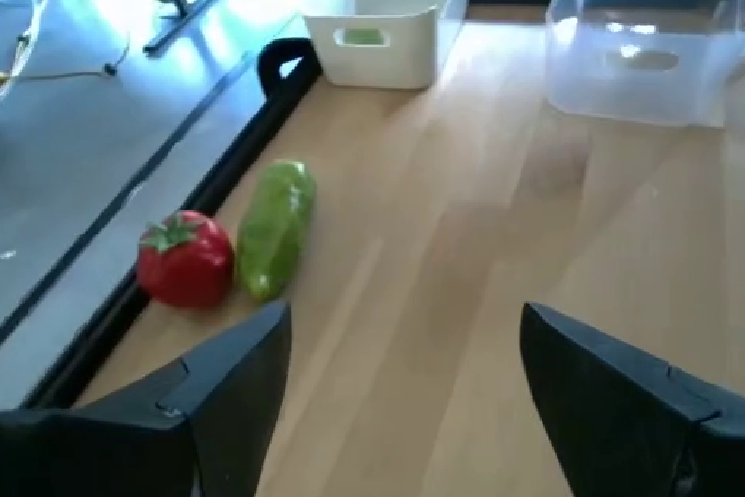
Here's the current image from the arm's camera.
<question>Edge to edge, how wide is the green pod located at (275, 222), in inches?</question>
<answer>1.8 inches</answer>
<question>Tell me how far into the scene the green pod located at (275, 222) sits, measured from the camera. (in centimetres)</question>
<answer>34.1 centimetres</answer>
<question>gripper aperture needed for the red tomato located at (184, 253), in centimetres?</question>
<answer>6.2 centimetres</answer>
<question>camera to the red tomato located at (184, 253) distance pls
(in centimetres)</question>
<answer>31.6 centimetres</answer>
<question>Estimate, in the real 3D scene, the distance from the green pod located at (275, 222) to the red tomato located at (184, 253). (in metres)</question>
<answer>0.065 metres</answer>
